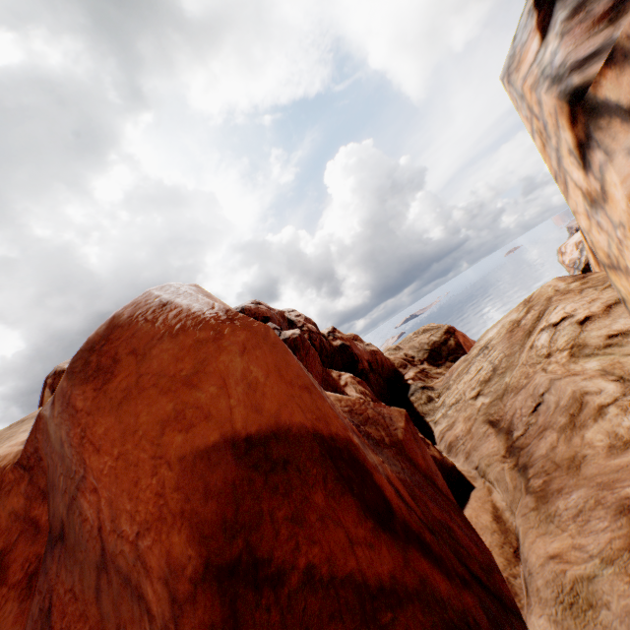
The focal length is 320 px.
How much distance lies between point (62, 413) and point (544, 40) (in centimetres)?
999

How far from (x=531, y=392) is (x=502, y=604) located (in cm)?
982

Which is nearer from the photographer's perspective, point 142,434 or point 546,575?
point 142,434

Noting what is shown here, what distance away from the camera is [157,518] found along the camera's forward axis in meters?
1.57

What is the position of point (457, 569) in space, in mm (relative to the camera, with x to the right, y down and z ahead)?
(735, 1314, 1627)

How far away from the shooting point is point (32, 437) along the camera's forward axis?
11.1 ft

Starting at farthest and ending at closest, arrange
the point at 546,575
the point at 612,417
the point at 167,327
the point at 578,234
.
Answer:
the point at 578,234 → the point at 612,417 → the point at 546,575 → the point at 167,327

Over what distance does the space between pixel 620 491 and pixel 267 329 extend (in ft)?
22.4

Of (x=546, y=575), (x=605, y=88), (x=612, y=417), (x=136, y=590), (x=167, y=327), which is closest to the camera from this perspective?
(x=136, y=590)

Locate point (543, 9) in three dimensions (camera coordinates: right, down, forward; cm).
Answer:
(494, -659, 679)

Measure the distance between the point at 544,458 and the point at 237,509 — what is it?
8.93m

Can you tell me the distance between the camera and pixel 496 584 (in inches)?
74.9

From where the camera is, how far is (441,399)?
17.8 m

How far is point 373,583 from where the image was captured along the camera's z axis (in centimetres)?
133

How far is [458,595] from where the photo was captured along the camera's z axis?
4.80ft

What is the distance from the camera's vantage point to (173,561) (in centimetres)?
144

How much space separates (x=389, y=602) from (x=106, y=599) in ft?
5.15

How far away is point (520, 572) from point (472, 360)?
11.3m

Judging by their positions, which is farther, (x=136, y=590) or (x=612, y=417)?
(x=612, y=417)

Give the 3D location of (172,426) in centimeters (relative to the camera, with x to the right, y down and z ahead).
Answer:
(-78, 61, 173)

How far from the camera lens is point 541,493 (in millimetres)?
6836

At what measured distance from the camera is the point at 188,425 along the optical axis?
170cm

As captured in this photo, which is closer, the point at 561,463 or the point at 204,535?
the point at 204,535
